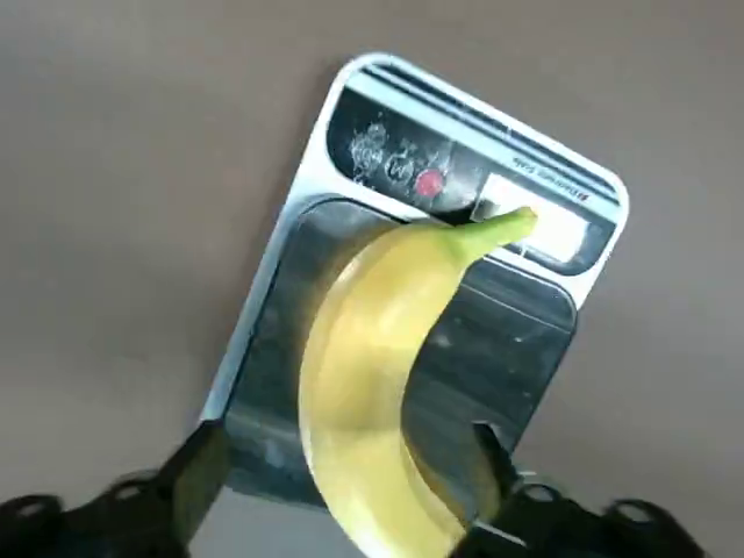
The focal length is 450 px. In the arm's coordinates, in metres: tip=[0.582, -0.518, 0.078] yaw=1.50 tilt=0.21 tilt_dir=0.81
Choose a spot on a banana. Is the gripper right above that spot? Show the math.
Banana: at (373, 385)
Going straight down, the gripper lands at: (346, 412)
Offset right in the picture ≈ 0.010 m
Offset up in the picture ≈ 0.010 m
Picture right, in the arm's axes = (cos(yaw), sin(yaw)) = (cos(1.50), sin(1.50)) = (0.071, 0.997)
Picture up, in the arm's axes = (-sin(yaw), cos(yaw)) = (-0.997, 0.071)
Move = offset right * picture right + offset up * picture up = 0.010 * (0.071, 0.997) + 0.010 * (-0.997, 0.071) = (-0.009, 0.011) m
Target = tip + move = (0.582, -0.518) + (-0.009, 0.011) = (0.573, -0.507) m
Length of the move = sqrt((-0.009)^2 + 0.011^2) = 0.014 m
Lined up (within 0.02 m)? 0.014 < 0.02, so yes
